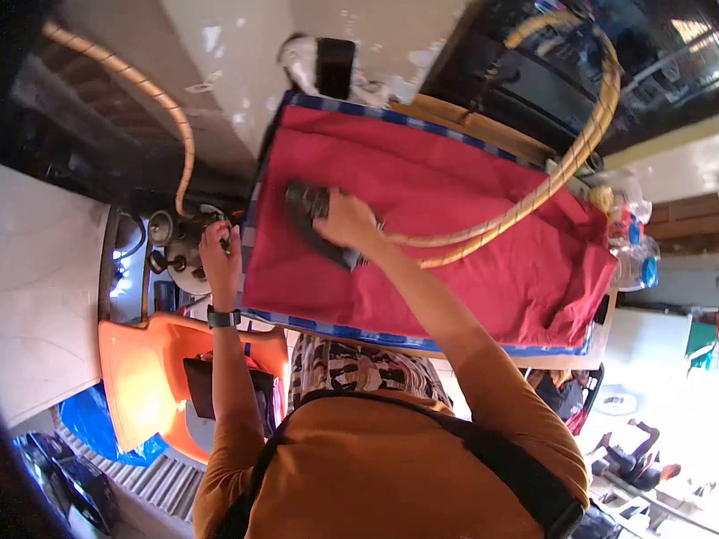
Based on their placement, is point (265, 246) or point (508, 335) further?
point (508, 335)

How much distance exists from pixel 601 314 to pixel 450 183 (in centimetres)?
68.7

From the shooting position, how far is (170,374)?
74.0 centimetres

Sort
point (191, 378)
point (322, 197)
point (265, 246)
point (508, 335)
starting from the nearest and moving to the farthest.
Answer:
point (322, 197) → point (265, 246) → point (508, 335) → point (191, 378)

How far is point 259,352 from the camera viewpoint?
2.701ft

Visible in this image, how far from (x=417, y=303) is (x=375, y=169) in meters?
0.316

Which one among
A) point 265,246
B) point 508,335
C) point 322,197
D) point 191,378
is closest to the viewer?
point 322,197

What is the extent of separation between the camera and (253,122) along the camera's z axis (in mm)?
436

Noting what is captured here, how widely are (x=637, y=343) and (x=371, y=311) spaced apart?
2100 millimetres

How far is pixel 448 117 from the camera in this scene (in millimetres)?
602

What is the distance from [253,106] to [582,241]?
0.822m

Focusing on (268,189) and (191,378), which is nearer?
(268,189)

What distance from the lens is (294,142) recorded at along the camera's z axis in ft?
1.736

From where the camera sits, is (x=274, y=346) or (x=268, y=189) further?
(x=274, y=346)

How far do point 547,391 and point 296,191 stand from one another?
97.9 centimetres

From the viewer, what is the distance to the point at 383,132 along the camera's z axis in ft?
1.844

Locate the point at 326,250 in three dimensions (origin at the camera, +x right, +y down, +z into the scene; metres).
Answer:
(-0.064, -0.036, 0.533)

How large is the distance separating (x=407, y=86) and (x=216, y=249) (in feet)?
1.713

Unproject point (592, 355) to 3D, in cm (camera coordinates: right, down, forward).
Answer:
(79.0, 31.3, 67.2)

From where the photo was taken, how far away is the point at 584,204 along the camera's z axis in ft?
1.825

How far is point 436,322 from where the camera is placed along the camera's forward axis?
37.8 centimetres

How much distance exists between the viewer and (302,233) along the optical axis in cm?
52.8

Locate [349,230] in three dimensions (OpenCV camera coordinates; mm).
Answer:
(-15, -57, 408)
